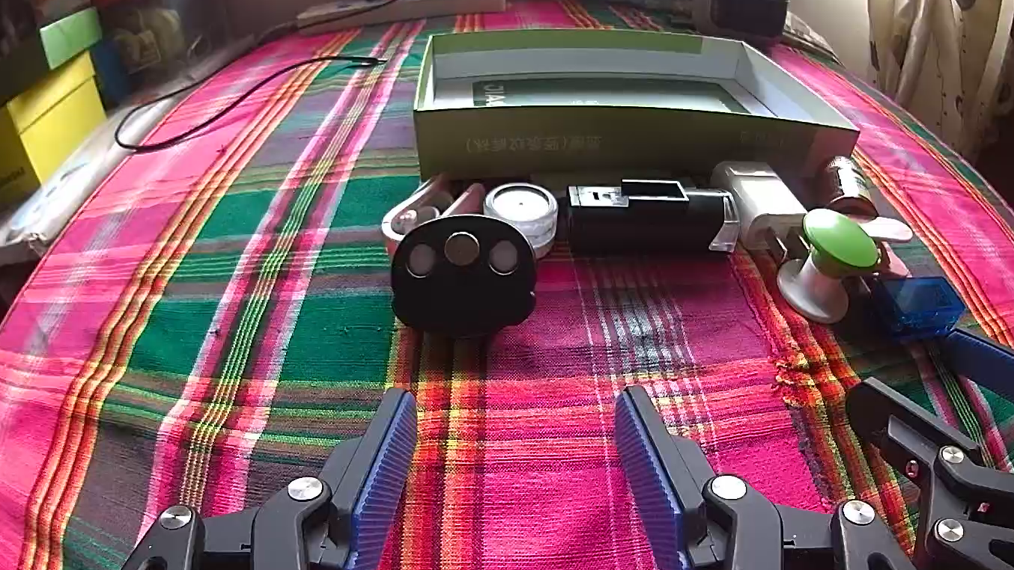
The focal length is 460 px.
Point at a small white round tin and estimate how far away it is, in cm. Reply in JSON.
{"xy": [521, 214], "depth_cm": 16.3}
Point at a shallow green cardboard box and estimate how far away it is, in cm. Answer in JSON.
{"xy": [628, 139], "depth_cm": 19.5}
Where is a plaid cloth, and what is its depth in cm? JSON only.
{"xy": [254, 296], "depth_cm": 15.9}
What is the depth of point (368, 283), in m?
0.16
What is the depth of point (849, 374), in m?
0.13
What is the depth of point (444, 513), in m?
0.10
